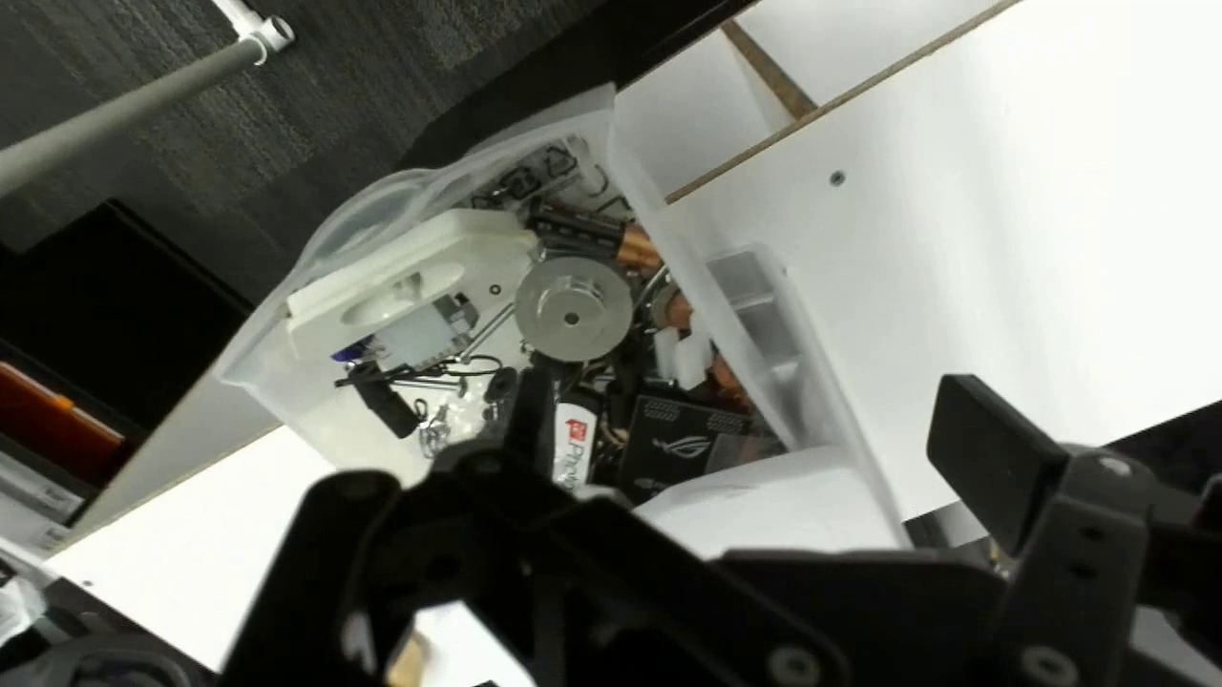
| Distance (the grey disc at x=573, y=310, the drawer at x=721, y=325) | 6cm. |
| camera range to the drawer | 22cm. |
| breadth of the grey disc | 4cm. |
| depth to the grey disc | 25cm. |
